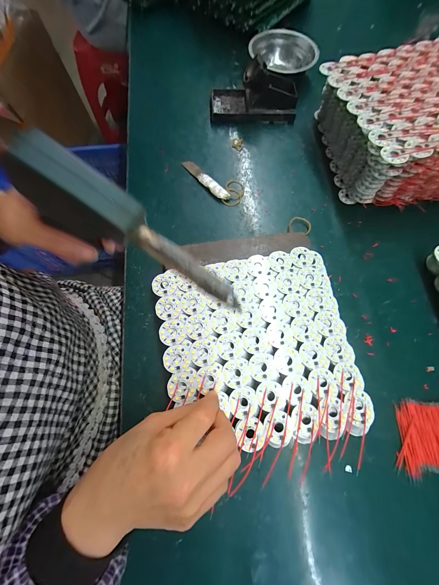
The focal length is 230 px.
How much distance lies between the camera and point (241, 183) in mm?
372

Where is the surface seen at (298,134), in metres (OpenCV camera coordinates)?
(0.140, -0.280, 0.408)

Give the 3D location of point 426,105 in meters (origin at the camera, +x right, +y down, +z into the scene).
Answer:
(0.273, -0.247, 0.305)

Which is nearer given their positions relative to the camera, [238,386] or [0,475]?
[0,475]

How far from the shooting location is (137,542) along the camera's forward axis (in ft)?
0.752

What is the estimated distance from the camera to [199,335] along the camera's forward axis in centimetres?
27.5

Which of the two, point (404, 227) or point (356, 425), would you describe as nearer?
point (356, 425)

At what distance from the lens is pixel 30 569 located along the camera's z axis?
165 millimetres

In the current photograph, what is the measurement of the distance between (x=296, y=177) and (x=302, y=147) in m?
0.060

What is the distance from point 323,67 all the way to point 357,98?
85mm

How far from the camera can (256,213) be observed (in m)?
0.354

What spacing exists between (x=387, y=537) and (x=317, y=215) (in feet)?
1.262

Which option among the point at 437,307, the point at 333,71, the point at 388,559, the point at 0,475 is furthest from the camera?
the point at 333,71

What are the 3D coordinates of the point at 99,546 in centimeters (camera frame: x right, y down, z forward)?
(-8.8, 18.6, 16.9)

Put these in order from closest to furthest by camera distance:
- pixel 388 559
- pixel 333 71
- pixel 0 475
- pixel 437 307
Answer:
1. pixel 0 475
2. pixel 388 559
3. pixel 437 307
4. pixel 333 71

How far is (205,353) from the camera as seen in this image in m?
0.268

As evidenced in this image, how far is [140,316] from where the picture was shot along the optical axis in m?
0.299

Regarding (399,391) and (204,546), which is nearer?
(204,546)

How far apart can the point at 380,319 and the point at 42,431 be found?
15.20 inches

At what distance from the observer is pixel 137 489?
16.1 cm

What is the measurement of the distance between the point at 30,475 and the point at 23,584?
0.066 m

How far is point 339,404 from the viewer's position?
10.01 inches

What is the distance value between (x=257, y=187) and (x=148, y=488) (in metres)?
0.385
